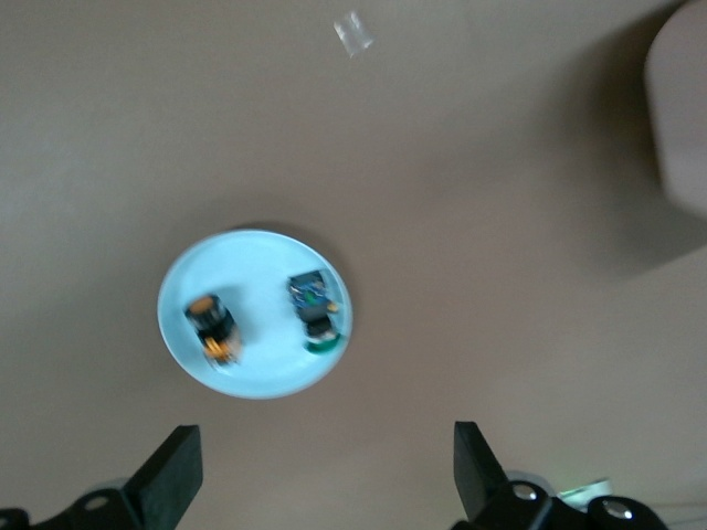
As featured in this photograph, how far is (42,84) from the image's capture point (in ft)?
1.12

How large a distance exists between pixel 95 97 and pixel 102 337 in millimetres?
229

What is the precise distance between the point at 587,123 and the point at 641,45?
0.08m

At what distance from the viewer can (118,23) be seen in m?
0.33

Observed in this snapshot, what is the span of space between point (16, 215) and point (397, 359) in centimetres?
39.1

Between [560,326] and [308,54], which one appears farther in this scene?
[560,326]

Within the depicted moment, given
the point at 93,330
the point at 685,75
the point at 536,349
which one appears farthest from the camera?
the point at 536,349

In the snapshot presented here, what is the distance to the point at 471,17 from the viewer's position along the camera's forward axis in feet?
1.18

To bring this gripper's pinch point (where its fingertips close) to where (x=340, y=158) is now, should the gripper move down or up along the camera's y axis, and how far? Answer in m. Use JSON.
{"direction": "up", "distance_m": 0.164}

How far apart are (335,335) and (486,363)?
0.613 ft

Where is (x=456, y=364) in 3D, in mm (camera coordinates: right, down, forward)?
(115, 109, 492)

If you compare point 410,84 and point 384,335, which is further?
point 384,335

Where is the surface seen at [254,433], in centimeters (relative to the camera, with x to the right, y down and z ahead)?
(-11.9, 19.0, 49.4)

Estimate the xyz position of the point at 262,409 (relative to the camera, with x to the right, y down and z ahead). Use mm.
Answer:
(-107, 158, 484)

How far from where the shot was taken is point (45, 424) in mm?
457

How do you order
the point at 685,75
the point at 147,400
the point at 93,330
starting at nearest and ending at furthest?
1. the point at 685,75
2. the point at 93,330
3. the point at 147,400

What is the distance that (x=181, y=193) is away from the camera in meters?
0.39

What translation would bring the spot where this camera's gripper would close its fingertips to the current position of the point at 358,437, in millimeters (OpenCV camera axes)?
(12, 140, 350)

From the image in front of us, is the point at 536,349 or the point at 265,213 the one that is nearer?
the point at 265,213

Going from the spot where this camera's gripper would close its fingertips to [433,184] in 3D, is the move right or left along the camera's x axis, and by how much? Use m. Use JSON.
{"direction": "right", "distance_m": 0.084}

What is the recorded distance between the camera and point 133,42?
0.34 m

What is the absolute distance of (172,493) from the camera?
0.13 metres

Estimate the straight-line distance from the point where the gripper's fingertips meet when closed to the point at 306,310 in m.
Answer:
0.25

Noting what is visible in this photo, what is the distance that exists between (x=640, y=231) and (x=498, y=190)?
0.17 m

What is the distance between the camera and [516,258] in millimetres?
450

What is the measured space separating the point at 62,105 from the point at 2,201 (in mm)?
103

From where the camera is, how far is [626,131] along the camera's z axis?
41.3cm
